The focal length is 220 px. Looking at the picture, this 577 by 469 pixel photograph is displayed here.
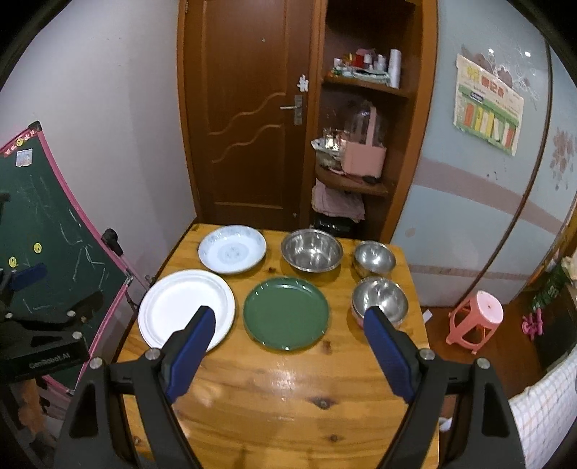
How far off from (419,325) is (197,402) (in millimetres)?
493

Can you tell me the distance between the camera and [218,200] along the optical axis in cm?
165.1

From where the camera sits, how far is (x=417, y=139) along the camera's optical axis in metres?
0.59

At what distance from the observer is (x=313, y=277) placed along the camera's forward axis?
1.744 feet

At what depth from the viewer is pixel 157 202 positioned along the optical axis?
1173 mm

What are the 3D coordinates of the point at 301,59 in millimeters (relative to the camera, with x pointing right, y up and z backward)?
(72, 1083, -919)

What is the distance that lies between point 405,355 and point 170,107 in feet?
5.15

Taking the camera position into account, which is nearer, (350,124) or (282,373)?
(282,373)

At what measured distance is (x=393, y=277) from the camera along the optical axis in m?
0.54

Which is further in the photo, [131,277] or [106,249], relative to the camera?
[131,277]

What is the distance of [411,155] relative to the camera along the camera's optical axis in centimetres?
63.5

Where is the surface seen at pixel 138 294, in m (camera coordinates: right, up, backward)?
(-0.894, -0.271, -1.066)

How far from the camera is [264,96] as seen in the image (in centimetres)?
109.9

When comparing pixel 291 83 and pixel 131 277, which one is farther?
pixel 291 83

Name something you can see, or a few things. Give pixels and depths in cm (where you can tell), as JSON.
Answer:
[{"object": "metal bowl", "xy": [380, 301]}, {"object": "desk", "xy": [273, 389], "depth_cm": 33.1}]

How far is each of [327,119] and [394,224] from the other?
766mm

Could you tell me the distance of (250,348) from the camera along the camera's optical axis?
1.279 ft

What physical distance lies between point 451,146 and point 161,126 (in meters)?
1.49
